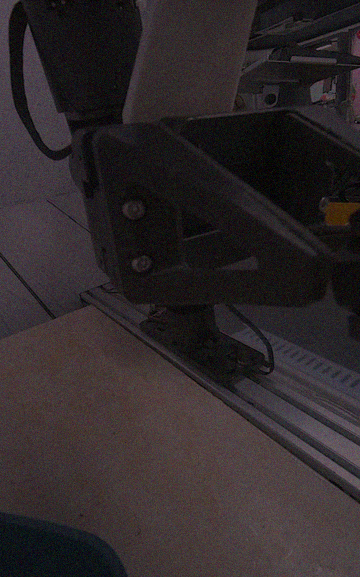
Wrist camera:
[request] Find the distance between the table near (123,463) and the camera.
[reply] ~32.5 centimeters.
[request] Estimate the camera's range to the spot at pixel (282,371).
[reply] ~41.8 centimeters.
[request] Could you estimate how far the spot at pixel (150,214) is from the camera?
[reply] ~11.6 centimeters.
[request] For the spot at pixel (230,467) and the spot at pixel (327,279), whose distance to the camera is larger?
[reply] The spot at pixel (230,467).
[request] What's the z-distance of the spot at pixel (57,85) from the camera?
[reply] ~17.4 centimeters.
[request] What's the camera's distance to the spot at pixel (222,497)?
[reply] ~28.5 centimeters.
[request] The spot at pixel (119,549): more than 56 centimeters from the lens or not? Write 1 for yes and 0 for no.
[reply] 0
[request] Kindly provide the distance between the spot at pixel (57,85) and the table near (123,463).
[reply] ~31.9 centimeters.
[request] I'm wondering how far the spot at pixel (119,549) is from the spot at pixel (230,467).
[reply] ~11.0 centimeters.
